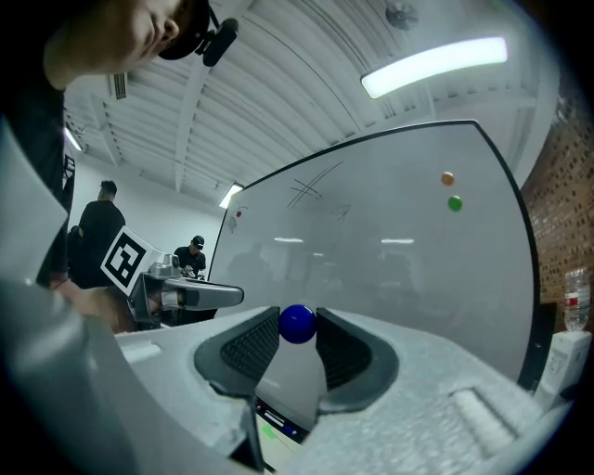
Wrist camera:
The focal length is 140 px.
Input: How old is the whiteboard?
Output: I can't tell the whiteboard's age from a photo.
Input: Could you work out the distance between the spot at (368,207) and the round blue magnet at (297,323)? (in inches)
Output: 11.9
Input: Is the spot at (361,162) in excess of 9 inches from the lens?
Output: yes
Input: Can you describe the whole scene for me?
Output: A gripper with dark, ridged fingers holds a shiny blue round object in front of a large whiteboard with a few marks and colored dots on it. Part of a person's face is close by at the upper left, and other people in dark clothes are in the background. The room has a white beamed ceiling with bright lights, and a clear bottle stands at the right.
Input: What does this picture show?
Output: It shows a wide, fisheye view of a gripper pinching a small blue ball-like object in a room with a big whiteboard and several people.
